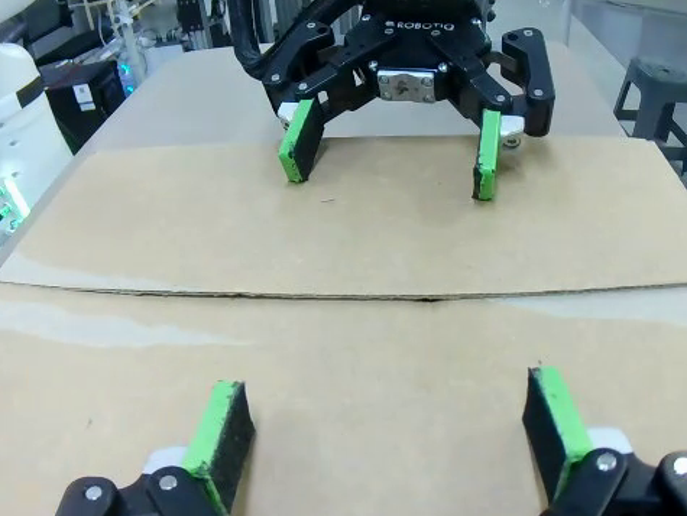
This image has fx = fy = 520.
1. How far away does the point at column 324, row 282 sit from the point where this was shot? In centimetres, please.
Approx. 20.8 centimetres.
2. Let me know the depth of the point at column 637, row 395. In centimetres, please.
Approx. 15.2 centimetres.
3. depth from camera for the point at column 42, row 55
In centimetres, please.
Approx. 247.4 centimetres.
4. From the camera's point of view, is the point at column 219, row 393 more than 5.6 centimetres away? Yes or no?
Yes.
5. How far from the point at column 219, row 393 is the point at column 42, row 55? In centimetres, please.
Approx. 311.6 centimetres.
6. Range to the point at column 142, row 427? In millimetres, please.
Approx. 165 millimetres.
